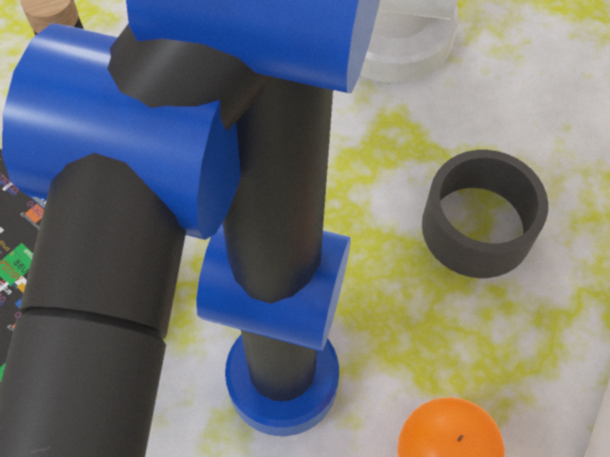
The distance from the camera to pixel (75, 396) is 9.4 inches.
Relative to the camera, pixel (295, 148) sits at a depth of 11.7 inches.
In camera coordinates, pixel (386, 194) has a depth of 27.0 inches.
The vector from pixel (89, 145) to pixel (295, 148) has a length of 3.0 inches.
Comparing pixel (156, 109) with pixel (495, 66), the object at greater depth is pixel (495, 66).
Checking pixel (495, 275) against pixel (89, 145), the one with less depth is pixel (89, 145).
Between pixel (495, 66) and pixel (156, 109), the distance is 21.7 inches.
